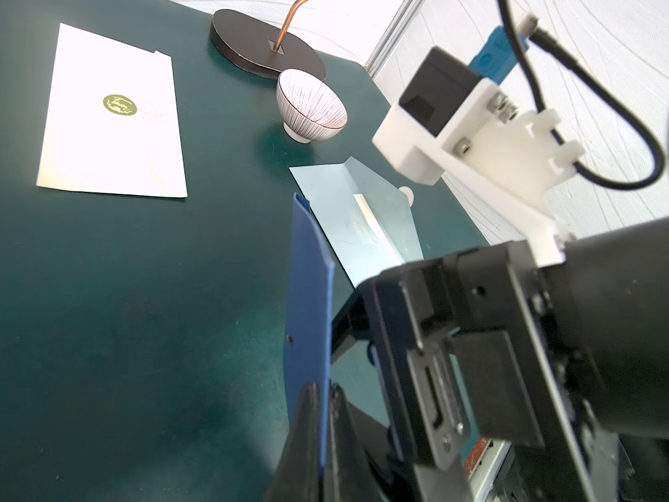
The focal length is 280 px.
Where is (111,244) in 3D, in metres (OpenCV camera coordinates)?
(-0.183, -0.005, 0.222)

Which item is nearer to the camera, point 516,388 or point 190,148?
point 516,388

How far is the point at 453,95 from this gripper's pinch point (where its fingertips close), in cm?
11.4

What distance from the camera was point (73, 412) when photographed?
0.170 m

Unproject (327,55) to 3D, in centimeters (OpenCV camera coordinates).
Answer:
(-1.7, -42.9, 64.6)

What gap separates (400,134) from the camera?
119mm

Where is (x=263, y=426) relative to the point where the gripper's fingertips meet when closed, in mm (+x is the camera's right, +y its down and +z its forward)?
(-52, 81, 126)

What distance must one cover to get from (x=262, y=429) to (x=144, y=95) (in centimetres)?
35.1

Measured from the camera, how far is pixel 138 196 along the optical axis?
0.252 metres

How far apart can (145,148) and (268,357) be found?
232mm

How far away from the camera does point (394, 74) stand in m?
0.721

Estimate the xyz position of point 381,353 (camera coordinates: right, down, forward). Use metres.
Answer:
(0.013, 0.028, 0.084)

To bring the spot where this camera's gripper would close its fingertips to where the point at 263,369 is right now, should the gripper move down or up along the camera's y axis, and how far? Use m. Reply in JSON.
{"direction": "down", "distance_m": 0.047}

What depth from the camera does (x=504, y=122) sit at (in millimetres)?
108

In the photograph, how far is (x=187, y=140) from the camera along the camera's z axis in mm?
313

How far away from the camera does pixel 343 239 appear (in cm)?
36.8

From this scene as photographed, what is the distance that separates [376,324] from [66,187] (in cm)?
28.2

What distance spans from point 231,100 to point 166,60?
3.55 inches

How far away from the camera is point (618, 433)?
83mm

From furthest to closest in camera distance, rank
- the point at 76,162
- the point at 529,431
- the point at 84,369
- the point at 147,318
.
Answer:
the point at 76,162, the point at 147,318, the point at 84,369, the point at 529,431

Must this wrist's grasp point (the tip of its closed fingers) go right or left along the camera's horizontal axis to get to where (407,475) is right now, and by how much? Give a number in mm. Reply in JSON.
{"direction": "right", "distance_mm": 23}

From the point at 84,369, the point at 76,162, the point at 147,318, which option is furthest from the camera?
the point at 76,162

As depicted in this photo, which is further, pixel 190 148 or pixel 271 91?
pixel 271 91

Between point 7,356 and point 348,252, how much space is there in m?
0.298

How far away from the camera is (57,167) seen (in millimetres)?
226

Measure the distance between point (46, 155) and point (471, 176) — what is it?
0.323 metres

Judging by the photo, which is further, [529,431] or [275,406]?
[275,406]
